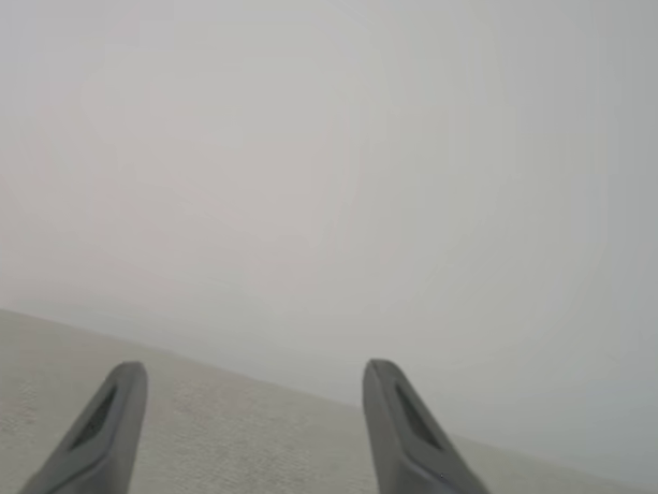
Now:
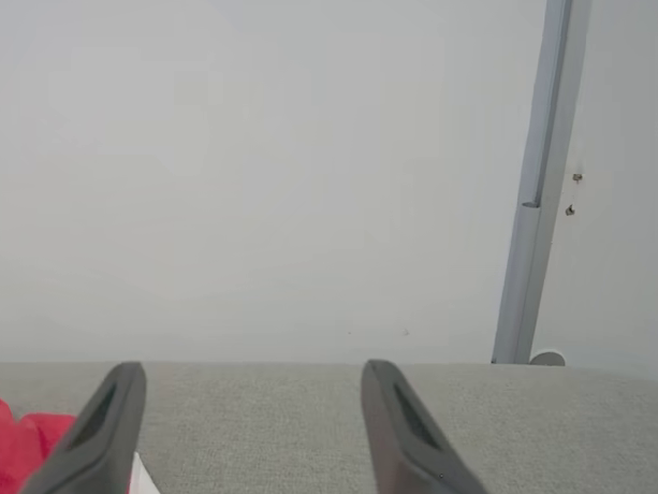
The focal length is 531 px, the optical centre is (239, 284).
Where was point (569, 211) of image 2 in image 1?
out of view
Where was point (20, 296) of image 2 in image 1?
[274, 300]
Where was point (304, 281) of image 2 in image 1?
[656, 378]
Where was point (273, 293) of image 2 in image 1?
[603, 380]
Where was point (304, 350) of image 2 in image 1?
[619, 460]
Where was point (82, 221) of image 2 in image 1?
[373, 234]
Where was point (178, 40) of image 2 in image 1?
[589, 23]
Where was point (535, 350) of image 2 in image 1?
out of view
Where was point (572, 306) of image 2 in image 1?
out of view
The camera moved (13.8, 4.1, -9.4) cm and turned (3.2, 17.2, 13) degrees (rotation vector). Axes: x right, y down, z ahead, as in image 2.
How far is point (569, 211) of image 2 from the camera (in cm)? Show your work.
Same point in image 1: out of view, so can't triangulate
Depth ≈ 59.1 cm
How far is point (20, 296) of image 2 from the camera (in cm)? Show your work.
Same point in image 1: (274, 300)
Lens distortion: small
Corrected for the turn = (274, 300) rotated by (-3.2, -17.2, -13) degrees = (120, 340)
Disparity in x = 120 − 20 = 100 px
Pixels from centre = 120 − 239 = -119 px
Depth = (focal length × move right − pixels from centre × move ahead) / disparity = (531 × 13.8 − (-119) × (-9.4)) / 100 = (7327.8 − 1118.6) / 100 = 6209.2 / 100 = 62.1 cm
